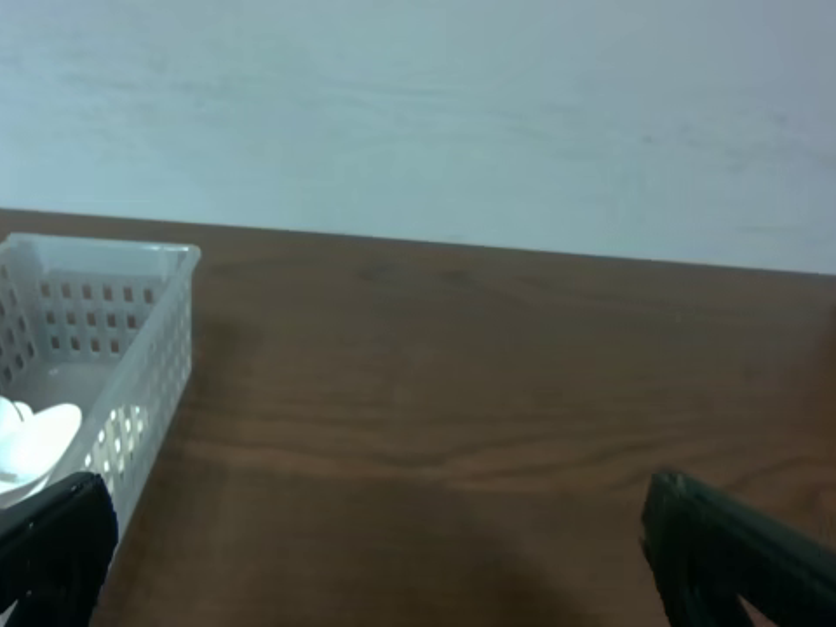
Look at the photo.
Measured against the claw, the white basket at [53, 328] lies left.
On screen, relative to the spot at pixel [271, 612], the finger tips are higher.
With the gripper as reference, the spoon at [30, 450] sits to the left.
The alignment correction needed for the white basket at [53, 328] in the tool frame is 8.4 inches left and 3.8 inches down.
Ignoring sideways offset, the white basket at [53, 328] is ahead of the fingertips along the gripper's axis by 10.4 inches.
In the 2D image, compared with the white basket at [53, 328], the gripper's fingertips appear lower.
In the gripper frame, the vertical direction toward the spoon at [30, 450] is down.
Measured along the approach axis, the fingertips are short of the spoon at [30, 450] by 6.6 inches.
